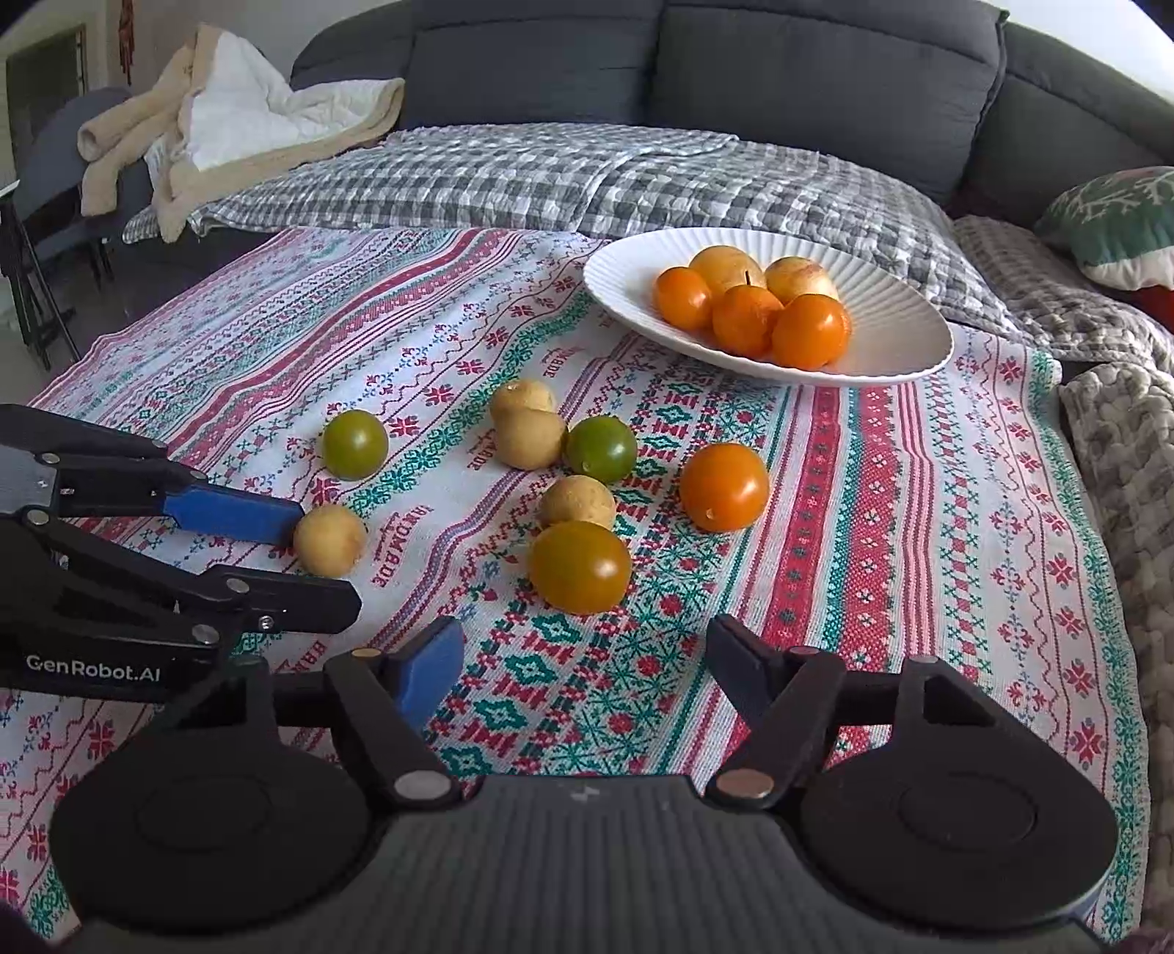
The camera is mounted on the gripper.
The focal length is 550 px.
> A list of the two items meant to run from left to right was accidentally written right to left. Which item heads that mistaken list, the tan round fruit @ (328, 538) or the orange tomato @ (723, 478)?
the orange tomato
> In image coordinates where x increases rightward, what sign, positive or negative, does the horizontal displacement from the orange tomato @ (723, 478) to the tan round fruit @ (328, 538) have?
negative
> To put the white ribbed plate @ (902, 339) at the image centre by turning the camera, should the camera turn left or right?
right
